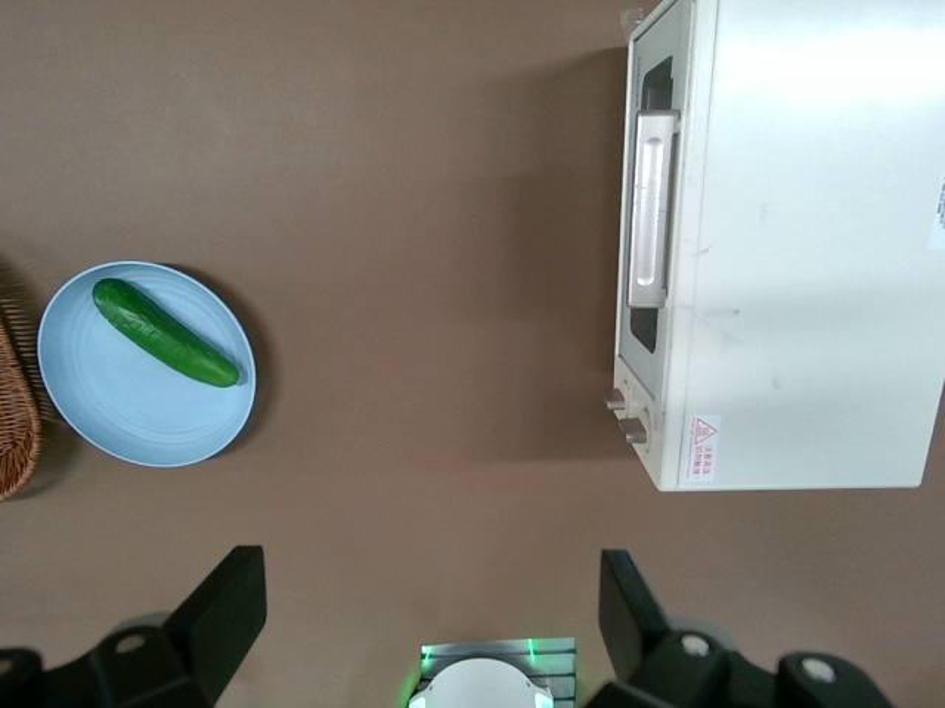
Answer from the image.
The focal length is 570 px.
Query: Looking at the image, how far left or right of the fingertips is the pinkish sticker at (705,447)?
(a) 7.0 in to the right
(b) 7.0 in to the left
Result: a
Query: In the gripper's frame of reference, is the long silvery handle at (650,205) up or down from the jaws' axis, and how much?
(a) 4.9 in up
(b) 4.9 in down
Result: a
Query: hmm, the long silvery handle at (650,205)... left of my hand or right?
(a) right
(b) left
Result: a
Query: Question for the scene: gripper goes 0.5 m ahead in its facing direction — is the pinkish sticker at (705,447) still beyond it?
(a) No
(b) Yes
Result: a
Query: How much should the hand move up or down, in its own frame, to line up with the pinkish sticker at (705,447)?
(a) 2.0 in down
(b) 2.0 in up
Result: a
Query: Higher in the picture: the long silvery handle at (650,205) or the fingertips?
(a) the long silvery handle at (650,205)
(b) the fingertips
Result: a
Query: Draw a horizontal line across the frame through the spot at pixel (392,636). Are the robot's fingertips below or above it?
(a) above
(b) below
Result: a
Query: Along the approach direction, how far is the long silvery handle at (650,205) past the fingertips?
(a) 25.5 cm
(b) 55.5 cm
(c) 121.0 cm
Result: a
